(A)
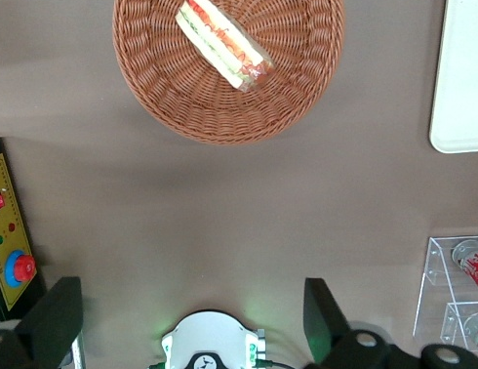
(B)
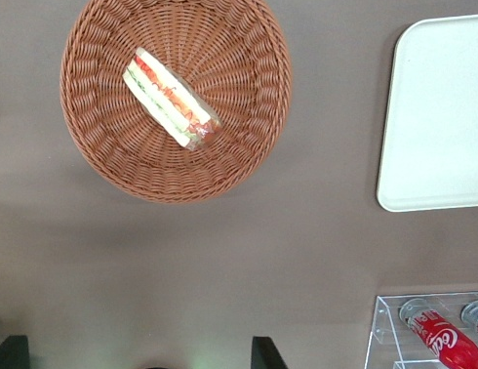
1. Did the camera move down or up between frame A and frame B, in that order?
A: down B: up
B
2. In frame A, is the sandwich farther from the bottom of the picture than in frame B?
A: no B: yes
B
